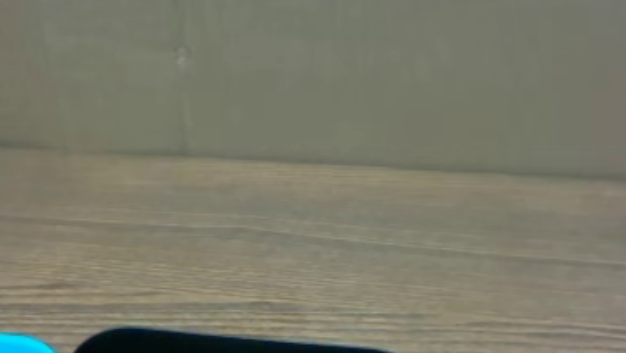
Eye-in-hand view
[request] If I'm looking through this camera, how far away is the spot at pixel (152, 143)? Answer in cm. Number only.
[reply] 64
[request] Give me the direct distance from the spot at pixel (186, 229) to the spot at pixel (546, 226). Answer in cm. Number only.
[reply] 33
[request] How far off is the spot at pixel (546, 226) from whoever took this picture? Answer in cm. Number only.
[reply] 52
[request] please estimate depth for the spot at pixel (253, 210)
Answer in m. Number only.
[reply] 0.53
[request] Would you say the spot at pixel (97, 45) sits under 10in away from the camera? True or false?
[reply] false
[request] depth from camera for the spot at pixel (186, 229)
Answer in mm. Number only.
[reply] 494
